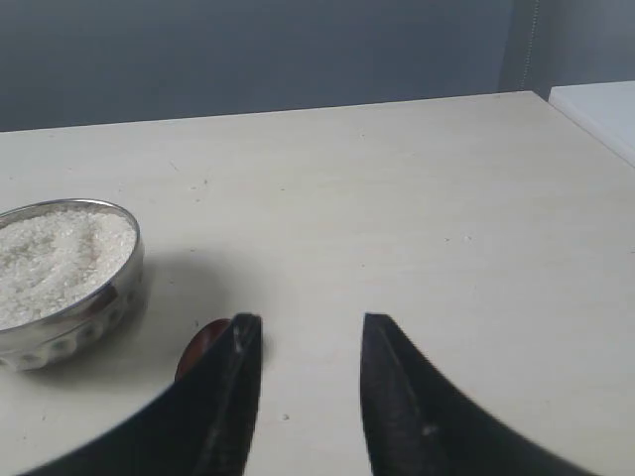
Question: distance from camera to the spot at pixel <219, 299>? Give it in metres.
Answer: approximately 0.375 metres

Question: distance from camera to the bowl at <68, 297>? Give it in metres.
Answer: approximately 0.306 metres

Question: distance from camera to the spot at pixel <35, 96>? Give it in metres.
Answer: approximately 0.836 metres

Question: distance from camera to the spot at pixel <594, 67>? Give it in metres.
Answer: approximately 1.007 metres

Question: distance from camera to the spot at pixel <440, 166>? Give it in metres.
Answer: approximately 0.529 metres

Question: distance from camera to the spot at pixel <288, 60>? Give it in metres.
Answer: approximately 0.878 metres

